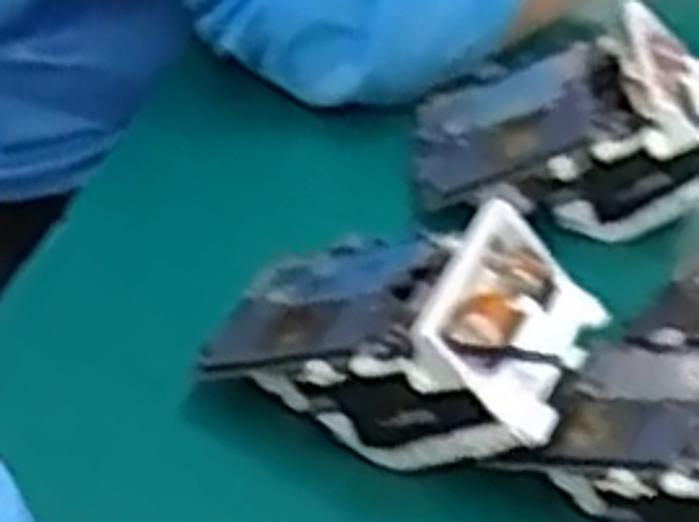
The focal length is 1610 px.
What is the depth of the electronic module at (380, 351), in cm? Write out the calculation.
Edges: (204, 377), (565, 273)
True size: about 12.1 cm
Apparent size = sqrt((565 - 204)^2 + (377 - 273)^2) = 376 px
Depth = focal length * true size / apparent size = 1610 * 12.1 / 376 = 51.8 cm
